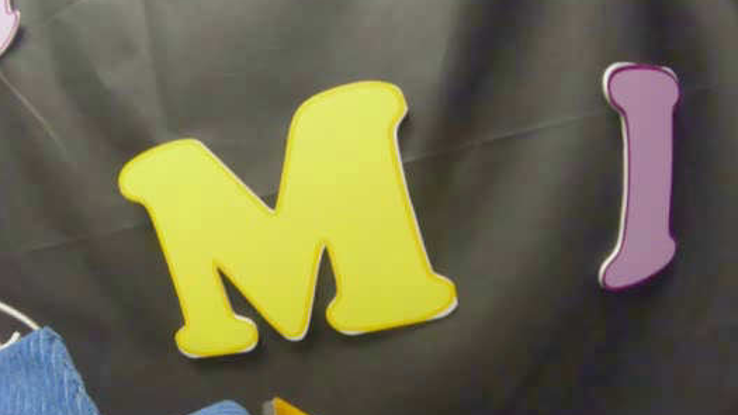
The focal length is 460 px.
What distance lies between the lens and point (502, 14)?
1.594ft

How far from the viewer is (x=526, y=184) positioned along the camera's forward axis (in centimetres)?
49.2

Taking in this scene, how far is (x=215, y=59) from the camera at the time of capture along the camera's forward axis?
0.514 metres

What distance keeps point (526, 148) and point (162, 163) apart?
1.410 feet

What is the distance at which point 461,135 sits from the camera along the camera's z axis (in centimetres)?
49.6

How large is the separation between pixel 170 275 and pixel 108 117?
0.258m

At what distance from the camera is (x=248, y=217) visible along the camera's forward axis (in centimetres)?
49.8

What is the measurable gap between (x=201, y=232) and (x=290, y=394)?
0.258 meters

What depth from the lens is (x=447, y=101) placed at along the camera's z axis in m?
0.496

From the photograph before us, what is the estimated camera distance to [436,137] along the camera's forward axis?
0.498 m

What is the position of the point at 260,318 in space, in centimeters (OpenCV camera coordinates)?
(-12.5, 15.0, 50.8)

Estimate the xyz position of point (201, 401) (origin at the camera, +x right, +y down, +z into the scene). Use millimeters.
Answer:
(-213, 300, 525)

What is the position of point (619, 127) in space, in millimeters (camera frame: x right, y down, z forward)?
(309, -109, 474)

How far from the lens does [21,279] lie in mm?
528

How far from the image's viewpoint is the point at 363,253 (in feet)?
1.636

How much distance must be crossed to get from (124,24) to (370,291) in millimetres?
527

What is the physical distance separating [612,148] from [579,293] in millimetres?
195

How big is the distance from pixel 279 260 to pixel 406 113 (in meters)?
0.239
